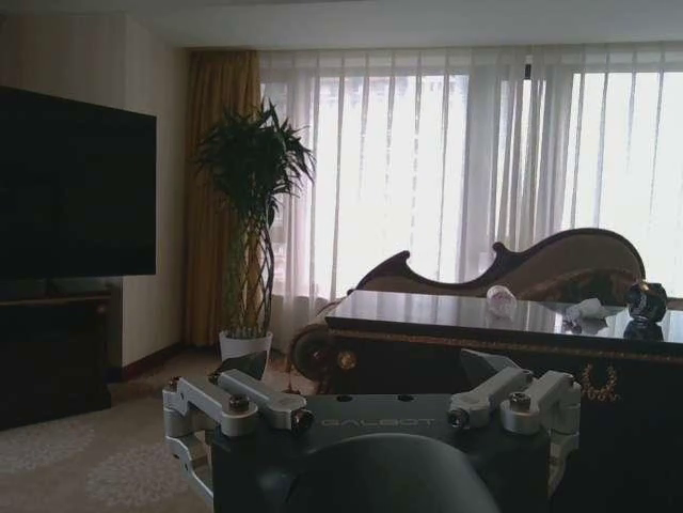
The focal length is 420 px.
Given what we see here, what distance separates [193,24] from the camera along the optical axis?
2575 millimetres

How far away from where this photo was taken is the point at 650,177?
2895 millimetres

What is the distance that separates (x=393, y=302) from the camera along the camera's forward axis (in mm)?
1231

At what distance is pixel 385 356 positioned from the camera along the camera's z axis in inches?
39.00

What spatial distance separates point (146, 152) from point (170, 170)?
597 mm

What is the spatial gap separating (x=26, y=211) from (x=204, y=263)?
127.0 cm

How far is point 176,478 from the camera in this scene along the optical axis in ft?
5.436

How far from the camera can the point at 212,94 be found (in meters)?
3.126

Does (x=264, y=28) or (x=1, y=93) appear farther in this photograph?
(x=264, y=28)

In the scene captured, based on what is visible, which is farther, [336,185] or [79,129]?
[336,185]

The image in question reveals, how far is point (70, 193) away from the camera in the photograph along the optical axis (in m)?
2.199

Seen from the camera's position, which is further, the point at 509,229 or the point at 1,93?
the point at 509,229

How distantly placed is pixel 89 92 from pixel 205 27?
814 millimetres

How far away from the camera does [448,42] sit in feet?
9.249

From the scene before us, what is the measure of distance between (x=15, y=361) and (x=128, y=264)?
2.307ft

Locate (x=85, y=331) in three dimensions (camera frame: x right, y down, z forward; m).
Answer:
(-1.352, 0.370, 2.186)

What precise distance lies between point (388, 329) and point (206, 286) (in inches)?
98.89

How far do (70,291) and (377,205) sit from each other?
2.090m

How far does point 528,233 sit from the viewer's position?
3033mm

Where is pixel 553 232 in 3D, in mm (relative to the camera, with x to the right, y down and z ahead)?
(1493, -205, 2984)

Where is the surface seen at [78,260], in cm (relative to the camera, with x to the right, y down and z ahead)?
(-142.4, -0.5, 223.9)
